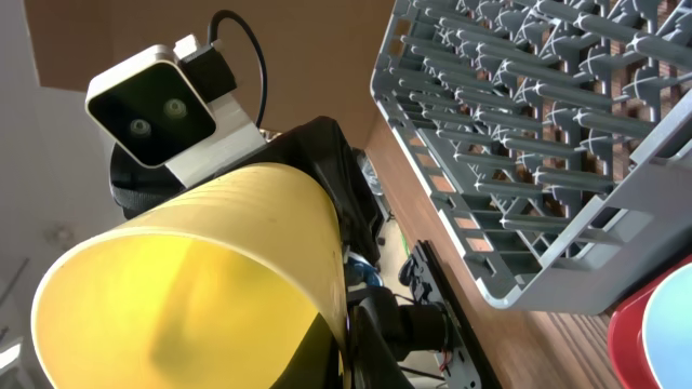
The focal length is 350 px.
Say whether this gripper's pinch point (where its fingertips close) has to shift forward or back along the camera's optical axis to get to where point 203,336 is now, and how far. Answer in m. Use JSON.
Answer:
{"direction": "forward", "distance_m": 0.029}

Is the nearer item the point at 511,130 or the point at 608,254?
the point at 608,254

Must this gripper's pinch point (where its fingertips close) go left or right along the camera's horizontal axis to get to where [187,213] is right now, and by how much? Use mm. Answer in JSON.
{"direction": "left", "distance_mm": 36}

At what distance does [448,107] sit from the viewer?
53.7 centimetres

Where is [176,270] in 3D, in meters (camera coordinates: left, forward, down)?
(0.059, 0.124, 0.028)

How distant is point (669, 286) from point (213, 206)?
29.2 cm

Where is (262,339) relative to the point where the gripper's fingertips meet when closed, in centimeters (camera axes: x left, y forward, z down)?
(3.0, 3.4, 1.9)

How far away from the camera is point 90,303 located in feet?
0.308

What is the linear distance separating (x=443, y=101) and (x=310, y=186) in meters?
0.453

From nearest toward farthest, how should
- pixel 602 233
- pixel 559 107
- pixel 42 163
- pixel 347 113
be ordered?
pixel 602 233 < pixel 559 107 < pixel 347 113 < pixel 42 163

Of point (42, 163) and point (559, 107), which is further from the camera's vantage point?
point (42, 163)

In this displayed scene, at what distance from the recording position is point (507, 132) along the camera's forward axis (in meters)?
0.411

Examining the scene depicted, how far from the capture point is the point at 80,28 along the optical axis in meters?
0.698

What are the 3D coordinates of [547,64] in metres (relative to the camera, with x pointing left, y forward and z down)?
(-0.227, 0.385, -0.143)

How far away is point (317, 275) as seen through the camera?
85mm

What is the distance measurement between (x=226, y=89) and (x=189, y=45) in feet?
0.082

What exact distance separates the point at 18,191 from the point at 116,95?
12.319 feet

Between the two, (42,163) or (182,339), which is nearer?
(182,339)

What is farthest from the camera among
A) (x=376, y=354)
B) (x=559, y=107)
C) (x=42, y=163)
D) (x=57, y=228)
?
(x=57, y=228)

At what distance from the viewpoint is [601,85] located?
329 millimetres

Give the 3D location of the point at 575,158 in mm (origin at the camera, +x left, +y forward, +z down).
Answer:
(-228, 341, -34)

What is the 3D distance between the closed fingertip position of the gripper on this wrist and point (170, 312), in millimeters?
64

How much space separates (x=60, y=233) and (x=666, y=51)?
159.74 inches

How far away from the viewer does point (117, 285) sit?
10.2 centimetres

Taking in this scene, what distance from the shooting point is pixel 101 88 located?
0.149 metres

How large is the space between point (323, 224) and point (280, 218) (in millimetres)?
26

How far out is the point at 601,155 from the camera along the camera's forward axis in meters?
0.306
